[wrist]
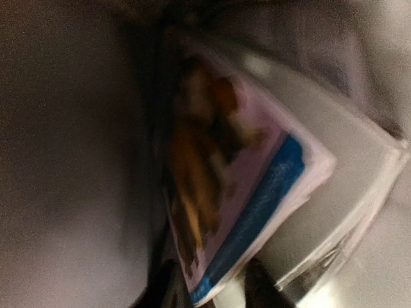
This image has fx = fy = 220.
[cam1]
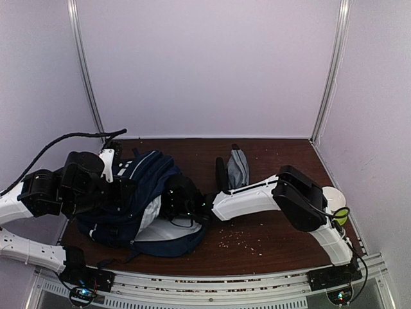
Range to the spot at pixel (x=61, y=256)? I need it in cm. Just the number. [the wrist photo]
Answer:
8.8
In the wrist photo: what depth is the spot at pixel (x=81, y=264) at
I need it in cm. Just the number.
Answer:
9.8
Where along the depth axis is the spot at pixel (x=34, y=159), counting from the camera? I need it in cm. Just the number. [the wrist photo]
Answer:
7.7
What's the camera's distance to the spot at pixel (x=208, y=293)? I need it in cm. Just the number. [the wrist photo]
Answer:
8.7
